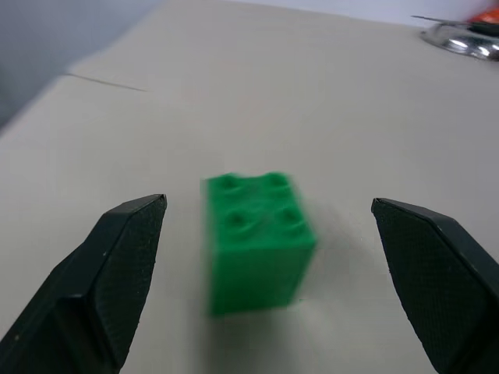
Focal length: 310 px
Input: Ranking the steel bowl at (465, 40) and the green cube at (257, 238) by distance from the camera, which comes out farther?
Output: the steel bowl
